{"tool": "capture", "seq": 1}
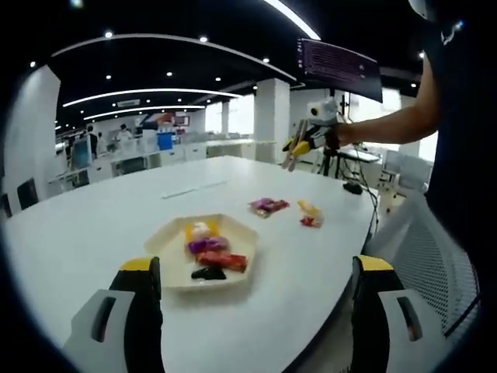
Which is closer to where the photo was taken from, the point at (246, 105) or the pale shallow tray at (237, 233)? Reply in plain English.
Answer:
The closer one is the pale shallow tray at (237, 233).
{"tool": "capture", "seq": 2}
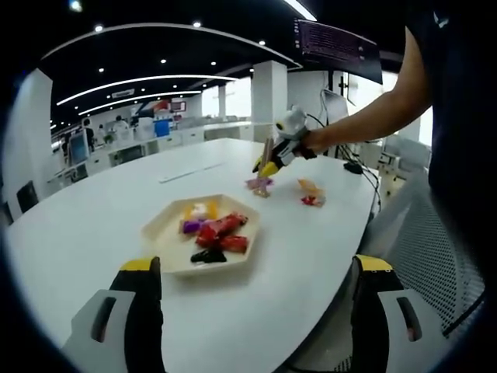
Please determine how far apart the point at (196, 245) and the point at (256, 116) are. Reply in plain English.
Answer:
Best guess: 4.59 m.
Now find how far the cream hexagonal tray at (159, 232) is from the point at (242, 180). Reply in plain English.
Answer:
About 0.31 m, straight-line.
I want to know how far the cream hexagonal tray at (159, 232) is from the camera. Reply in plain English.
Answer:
I'd estimate 0.27 m.
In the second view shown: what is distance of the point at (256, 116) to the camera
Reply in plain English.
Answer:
It's about 4.31 m away.
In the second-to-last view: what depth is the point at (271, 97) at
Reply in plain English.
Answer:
About 3.94 m from the camera.
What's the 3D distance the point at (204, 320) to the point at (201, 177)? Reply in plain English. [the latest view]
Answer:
They're about 0.48 m apart.
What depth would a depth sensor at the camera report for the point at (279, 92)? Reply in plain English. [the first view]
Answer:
Close to 3.93 m.
